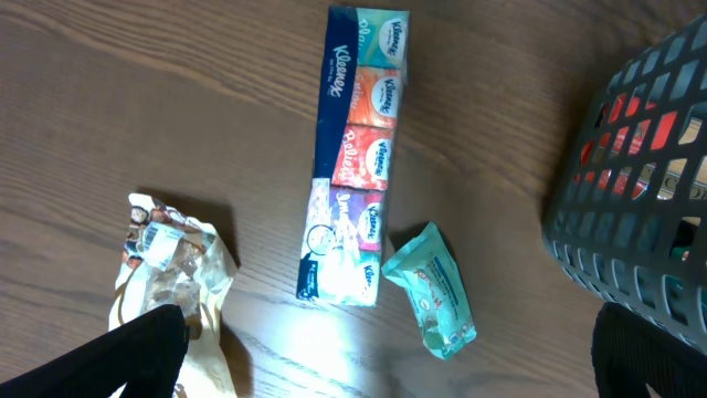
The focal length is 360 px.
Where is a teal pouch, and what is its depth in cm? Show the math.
Location: (421, 269)
Edges: (406, 244), (464, 344)
Apparent span = √((464 - 406)² + (344 - 244)²) = 116 px
True span ≈ 11.4 cm
Distance = focal length × true span / apparent span = 360 × 11.4 / 116 = 35.4 cm
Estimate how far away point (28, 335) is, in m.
0.378
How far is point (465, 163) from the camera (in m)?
0.379
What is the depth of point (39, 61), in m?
0.371
